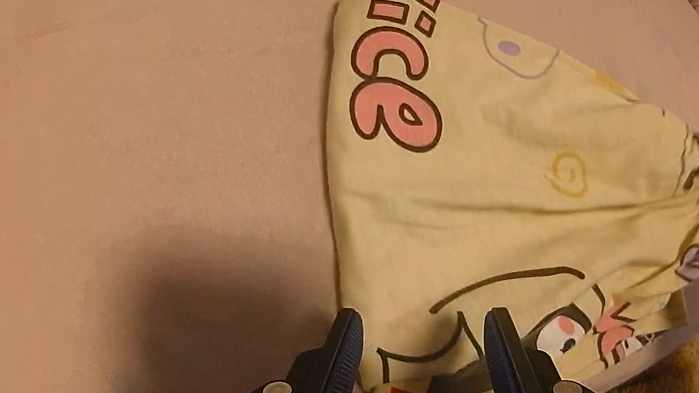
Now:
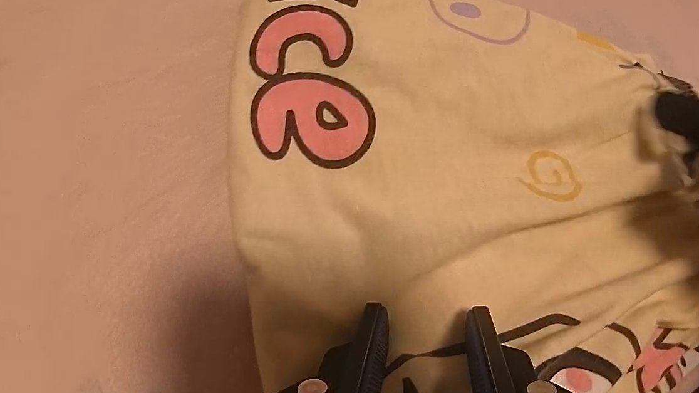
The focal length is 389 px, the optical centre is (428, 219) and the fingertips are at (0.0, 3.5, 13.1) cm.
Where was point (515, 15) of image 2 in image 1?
[546, 53]
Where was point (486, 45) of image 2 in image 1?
[521, 79]
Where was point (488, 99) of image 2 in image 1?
[518, 118]
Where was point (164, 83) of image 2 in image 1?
[265, 59]
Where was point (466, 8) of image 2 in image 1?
[509, 46]
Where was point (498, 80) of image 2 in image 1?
[530, 104]
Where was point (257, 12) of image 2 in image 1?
[357, 24]
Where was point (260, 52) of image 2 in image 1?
[359, 57]
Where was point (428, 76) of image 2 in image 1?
[480, 95]
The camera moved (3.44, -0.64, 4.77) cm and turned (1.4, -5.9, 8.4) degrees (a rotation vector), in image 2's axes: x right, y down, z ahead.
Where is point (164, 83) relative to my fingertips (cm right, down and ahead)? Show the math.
In image 1: (265, 59)
Lens distortion: too large to triangulate
Depth ≈ 12.0 cm
Right of the camera ≈ -10.4 cm
Down from the camera ≈ -5.4 cm
From the fingertips = (right, down, depth) − fingertips = (-10.4, -5.4, 12.0) − (0.0, 3.5, 13.1) = (-10.4, -8.9, -1.1) cm
Would closing now pinch that exact spot? no
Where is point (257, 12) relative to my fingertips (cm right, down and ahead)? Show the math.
In image 1: (357, 24)
Lens distortion: too large to triangulate
Depth ≈ 13.4 cm
Right of the camera ≈ -7.1 cm
Down from the camera ≈ -8.6 cm
From the fingertips = (right, down, depth) − fingertips = (-7.1, -8.6, 13.4) − (0.0, 3.5, 13.1) = (-7.1, -12.1, 0.3) cm
Would closing now pinch that exact spot? no
